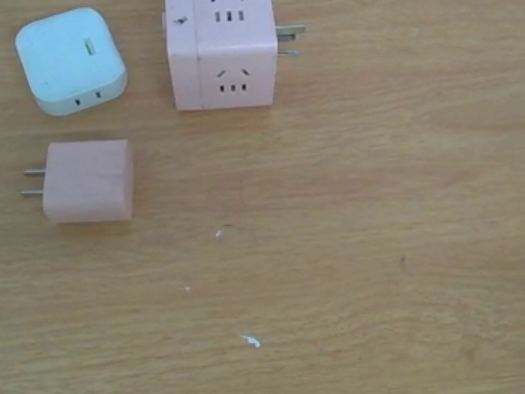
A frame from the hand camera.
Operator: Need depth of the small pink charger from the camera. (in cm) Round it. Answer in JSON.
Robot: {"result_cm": 31}
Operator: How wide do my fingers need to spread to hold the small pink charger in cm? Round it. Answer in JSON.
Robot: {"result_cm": 5}
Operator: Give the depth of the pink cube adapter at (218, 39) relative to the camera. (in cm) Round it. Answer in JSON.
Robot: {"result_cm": 31}
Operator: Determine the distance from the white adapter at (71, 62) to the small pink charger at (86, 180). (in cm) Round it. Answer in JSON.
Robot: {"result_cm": 9}
